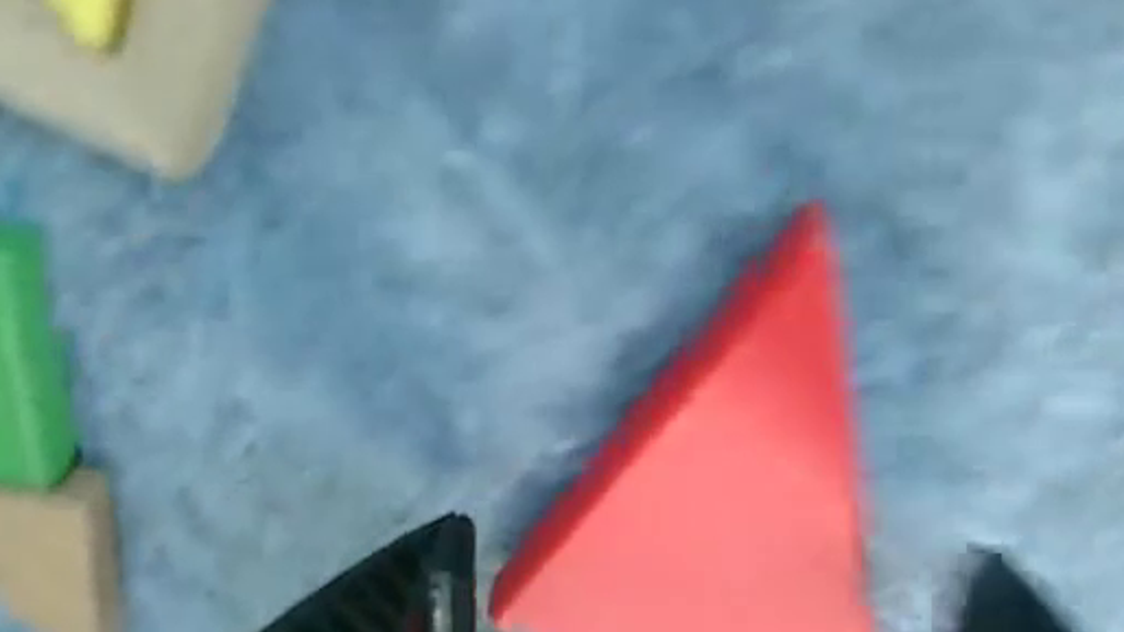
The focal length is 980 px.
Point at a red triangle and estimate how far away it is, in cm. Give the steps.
Pixel: (694, 569)
Edge pixels: (531, 534), (858, 504)
Size in pixels = sqrt((858 - 531)^2 + (534 - 504)^2) = 328 px
Real size ≈ 4.0 cm
Distance from the camera = focal length * real size / size in pixels = 980 * 4.0 / 328 = 12.0 cm
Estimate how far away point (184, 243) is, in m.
0.11
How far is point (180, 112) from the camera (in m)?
0.10
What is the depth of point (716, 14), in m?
0.10
